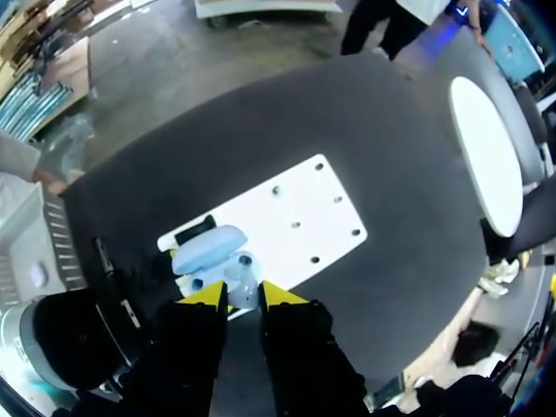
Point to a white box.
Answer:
(60, 234)

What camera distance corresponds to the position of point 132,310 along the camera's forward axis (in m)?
0.130

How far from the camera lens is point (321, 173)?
1.123ft

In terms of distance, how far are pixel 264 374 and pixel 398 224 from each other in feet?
1.142

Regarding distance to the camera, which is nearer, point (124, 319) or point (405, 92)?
point (124, 319)

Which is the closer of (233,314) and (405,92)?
(233,314)

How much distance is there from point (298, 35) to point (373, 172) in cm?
155.3

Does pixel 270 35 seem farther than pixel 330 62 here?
Yes

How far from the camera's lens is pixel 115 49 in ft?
3.571

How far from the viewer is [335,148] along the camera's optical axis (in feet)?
1.192

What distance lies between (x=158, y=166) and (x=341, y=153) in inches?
12.28

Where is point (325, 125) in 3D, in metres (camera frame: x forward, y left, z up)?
(0.368, -0.088, 0.148)

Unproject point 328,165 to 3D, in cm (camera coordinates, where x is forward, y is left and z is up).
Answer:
(34.7, -8.3, 6.9)

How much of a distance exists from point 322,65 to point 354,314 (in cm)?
48.9

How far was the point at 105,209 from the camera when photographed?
0.287 meters

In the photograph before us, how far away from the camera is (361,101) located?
391 mm

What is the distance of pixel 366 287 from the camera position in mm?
334

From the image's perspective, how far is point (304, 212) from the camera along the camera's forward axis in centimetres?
32.9
